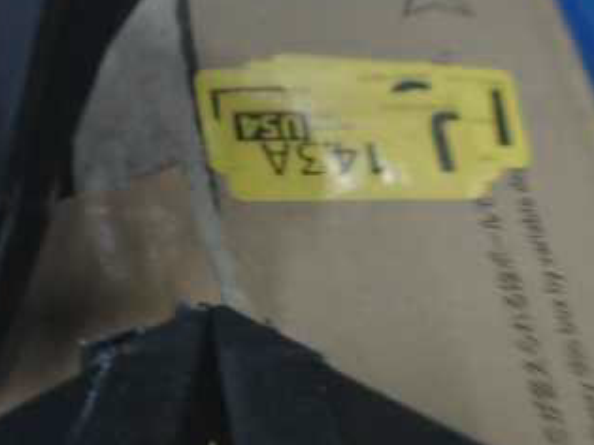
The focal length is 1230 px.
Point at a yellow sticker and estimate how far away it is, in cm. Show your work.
Position in the image: (302, 129)
Opposite edges: (202, 128), (523, 128)
Apparent size = 523 - 202 = 321 px
Physical size ~ 6.0 cm
Depth = focal length * physical size / apparent size = 1230 * 6.0 / 321 = 23.0 cm
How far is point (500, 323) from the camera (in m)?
0.203
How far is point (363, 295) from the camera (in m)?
0.204
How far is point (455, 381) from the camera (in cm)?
19.5
